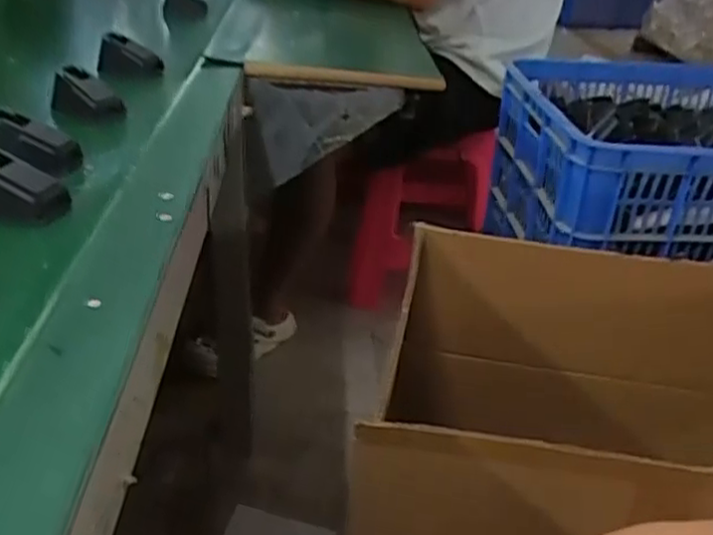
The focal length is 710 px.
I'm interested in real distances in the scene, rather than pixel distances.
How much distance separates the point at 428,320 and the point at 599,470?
39.8 cm

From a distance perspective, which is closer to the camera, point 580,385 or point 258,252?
point 580,385

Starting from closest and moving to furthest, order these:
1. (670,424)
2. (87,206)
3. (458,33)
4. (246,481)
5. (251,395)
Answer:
(87,206) < (670,424) < (246,481) < (251,395) < (458,33)

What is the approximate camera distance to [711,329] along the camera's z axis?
2.757 feet

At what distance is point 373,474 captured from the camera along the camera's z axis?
0.575 meters

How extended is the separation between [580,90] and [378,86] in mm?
359

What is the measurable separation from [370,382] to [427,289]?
0.661 m

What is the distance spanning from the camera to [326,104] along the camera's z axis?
3.022 ft

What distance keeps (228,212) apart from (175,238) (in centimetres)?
51.4

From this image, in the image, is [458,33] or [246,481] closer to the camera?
[246,481]

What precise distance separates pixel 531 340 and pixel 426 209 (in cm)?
118.4

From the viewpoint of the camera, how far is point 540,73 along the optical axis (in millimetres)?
1103

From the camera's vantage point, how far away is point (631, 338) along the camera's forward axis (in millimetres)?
863

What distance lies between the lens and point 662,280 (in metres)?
0.827

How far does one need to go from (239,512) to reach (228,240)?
422 mm

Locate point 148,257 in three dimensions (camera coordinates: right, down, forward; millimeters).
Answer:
(-131, -7, 447)

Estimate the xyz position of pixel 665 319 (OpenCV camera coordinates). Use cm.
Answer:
(37.6, 6.3, 84.9)

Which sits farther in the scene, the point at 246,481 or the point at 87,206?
the point at 246,481

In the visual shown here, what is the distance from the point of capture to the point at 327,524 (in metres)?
1.153

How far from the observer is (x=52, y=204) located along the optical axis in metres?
0.494

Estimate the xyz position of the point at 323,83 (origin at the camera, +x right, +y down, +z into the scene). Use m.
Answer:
(-0.042, -0.237, 0.910)

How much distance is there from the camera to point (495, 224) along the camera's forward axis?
3.601 feet

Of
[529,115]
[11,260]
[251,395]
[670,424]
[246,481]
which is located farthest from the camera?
[251,395]
